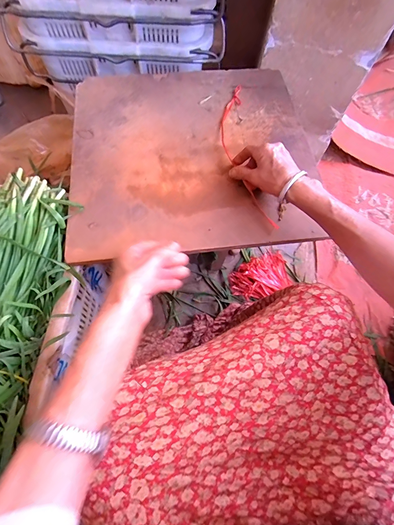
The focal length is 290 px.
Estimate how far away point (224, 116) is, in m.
0.532
